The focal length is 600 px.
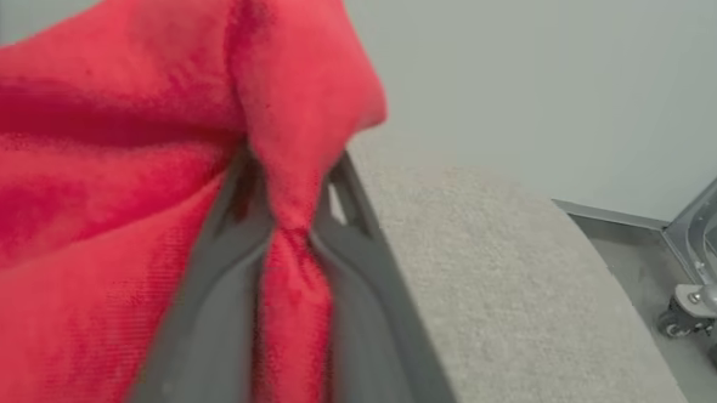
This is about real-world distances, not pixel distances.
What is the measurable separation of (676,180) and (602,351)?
26.22 inches

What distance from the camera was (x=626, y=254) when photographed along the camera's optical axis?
95.8 centimetres

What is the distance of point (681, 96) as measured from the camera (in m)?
0.736

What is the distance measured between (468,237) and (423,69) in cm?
40.0

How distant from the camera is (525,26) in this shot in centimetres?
63.6

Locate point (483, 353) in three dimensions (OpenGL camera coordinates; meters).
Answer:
(0.049, -0.060, -0.242)

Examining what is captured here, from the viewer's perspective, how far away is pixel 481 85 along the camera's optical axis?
685 millimetres

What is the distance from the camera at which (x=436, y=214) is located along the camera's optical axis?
0.299 metres

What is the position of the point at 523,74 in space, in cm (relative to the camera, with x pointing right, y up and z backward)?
(18.7, 14.6, -68.3)

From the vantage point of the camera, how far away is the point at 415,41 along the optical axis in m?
0.633

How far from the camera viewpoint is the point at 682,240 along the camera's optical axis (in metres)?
0.931

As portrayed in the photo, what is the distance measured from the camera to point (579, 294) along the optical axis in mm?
296

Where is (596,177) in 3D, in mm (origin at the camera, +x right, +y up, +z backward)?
(317, 34, -821)

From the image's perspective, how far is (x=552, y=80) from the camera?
2.276 feet

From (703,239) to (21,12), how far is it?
969mm
